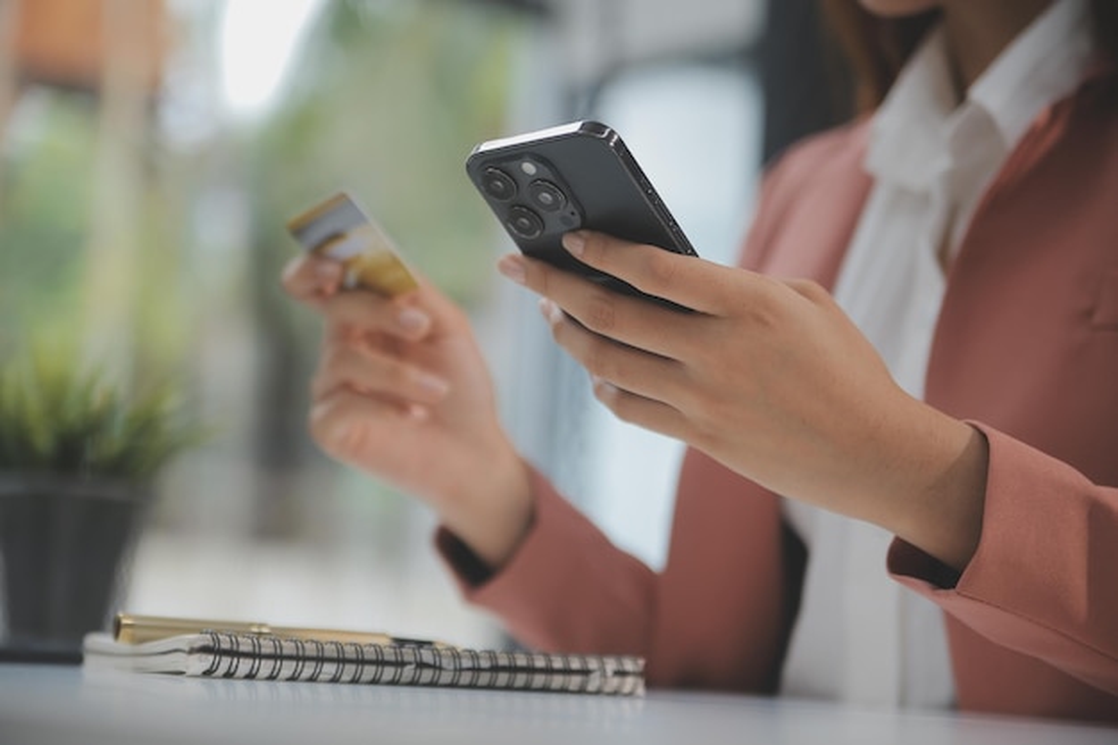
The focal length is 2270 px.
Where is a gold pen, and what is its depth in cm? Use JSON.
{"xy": [177, 627], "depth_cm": 91.8}
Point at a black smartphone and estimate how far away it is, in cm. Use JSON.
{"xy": [572, 193], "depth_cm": 87.7}
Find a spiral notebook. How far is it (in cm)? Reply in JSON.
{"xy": [363, 663], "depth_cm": 85.6}
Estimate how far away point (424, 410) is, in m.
1.207
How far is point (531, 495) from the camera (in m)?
1.217
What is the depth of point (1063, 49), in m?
1.154
